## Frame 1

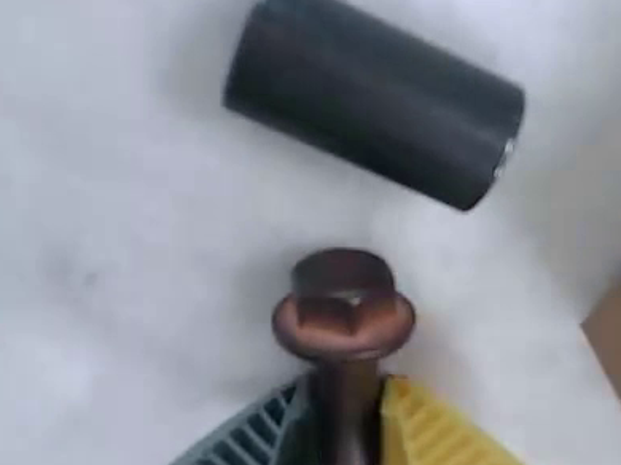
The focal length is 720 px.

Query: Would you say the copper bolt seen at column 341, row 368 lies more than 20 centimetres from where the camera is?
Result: No
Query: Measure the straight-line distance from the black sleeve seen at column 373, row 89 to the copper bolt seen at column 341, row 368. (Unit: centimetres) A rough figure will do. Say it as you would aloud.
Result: Four centimetres
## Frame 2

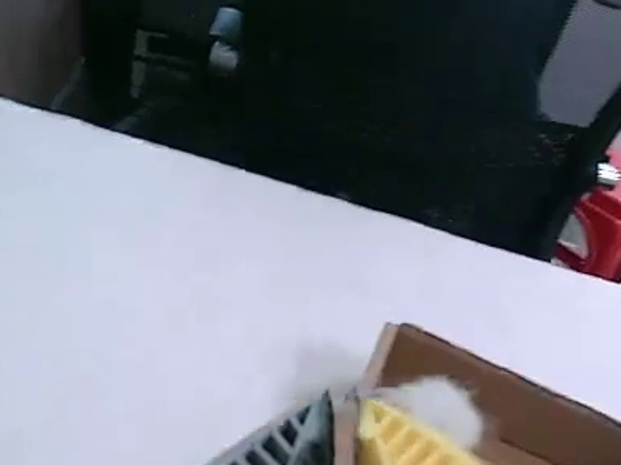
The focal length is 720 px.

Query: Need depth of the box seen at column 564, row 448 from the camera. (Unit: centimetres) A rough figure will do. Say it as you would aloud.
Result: Thirty-six centimetres
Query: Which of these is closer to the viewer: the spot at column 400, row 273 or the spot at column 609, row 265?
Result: The spot at column 400, row 273
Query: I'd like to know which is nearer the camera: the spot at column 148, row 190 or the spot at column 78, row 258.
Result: The spot at column 78, row 258
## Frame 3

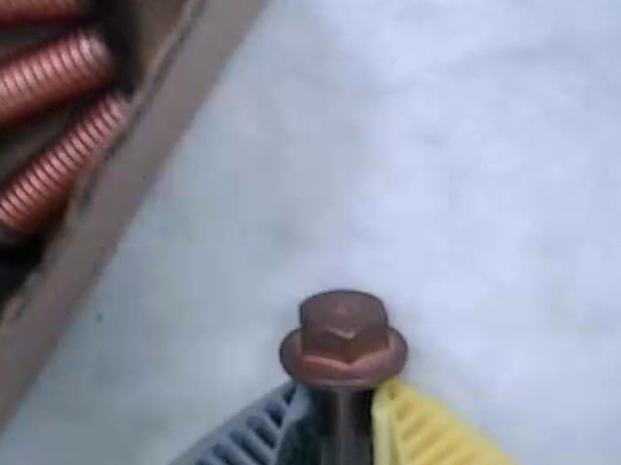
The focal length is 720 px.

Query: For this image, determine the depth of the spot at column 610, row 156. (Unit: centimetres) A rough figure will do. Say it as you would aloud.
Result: Thirteen centimetres
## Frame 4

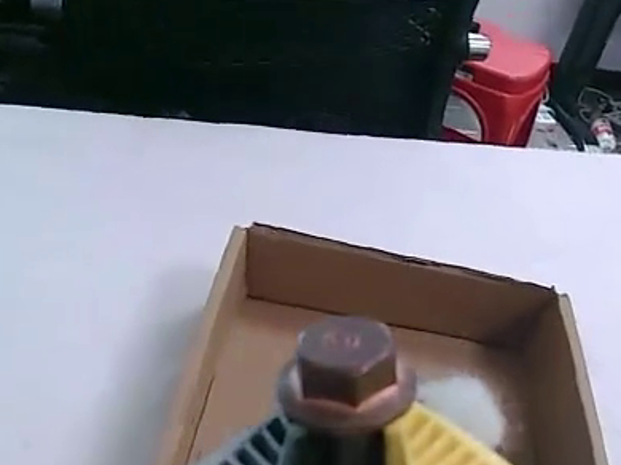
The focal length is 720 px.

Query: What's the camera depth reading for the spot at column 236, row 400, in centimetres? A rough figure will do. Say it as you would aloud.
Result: Thirty-two centimetres
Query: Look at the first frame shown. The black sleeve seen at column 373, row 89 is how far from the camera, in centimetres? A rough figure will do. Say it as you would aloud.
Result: Nine centimetres
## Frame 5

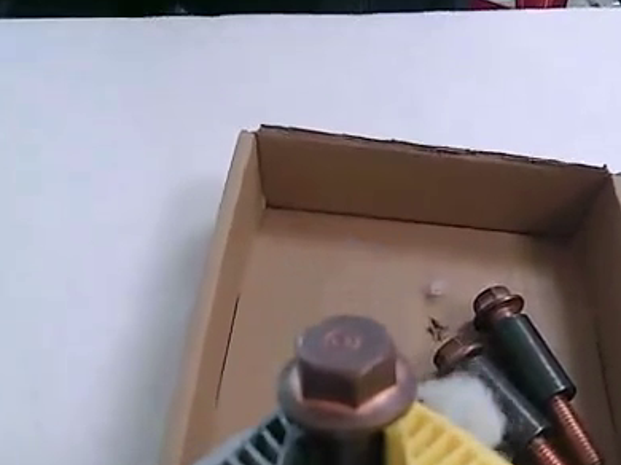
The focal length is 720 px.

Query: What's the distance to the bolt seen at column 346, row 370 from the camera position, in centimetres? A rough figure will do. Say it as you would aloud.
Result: Eleven centimetres
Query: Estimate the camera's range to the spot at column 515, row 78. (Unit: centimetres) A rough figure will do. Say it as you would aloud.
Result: Forty-three centimetres
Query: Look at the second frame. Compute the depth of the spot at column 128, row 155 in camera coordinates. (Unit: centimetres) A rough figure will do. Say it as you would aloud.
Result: Fifty centimetres
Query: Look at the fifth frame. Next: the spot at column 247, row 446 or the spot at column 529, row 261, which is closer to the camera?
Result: The spot at column 247, row 446
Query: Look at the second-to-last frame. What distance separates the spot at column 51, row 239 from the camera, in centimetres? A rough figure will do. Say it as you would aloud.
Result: Forty centimetres
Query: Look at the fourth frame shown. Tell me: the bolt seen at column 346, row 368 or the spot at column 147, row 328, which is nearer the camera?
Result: The bolt seen at column 346, row 368
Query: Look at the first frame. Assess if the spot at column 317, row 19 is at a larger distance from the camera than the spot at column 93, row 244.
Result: No
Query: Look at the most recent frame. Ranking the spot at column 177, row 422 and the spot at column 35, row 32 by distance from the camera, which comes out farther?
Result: The spot at column 35, row 32
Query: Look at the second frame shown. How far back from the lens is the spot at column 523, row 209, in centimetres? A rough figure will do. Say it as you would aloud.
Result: Ninety-five centimetres
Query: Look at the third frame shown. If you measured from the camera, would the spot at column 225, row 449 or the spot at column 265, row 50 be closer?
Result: The spot at column 225, row 449
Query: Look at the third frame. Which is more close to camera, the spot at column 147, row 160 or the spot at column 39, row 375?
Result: The spot at column 147, row 160
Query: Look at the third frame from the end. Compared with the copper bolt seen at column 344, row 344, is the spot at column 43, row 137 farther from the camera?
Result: Yes
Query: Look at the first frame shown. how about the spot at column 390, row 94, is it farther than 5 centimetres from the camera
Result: Yes
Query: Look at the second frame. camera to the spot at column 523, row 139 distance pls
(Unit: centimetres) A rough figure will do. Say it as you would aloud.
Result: Eighty-eight centimetres
